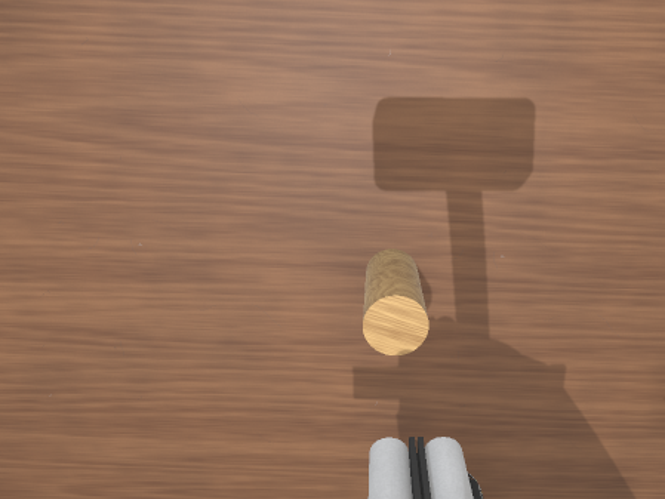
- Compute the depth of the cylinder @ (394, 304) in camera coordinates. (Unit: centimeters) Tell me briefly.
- 24.9 cm.
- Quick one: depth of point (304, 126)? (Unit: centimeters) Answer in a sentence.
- The camera is 30.6 cm from point (304, 126).
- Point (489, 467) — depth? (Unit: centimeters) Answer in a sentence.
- The camera is 36.5 cm from point (489, 467).
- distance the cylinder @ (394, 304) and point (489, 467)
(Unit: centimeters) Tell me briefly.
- Around 19.9 cm, point to point.
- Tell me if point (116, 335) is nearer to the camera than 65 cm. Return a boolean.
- true
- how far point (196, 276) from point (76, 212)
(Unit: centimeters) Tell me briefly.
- Around 8.0 cm, point to point.
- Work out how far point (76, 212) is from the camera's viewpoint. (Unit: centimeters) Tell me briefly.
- 33.3 cm or so.
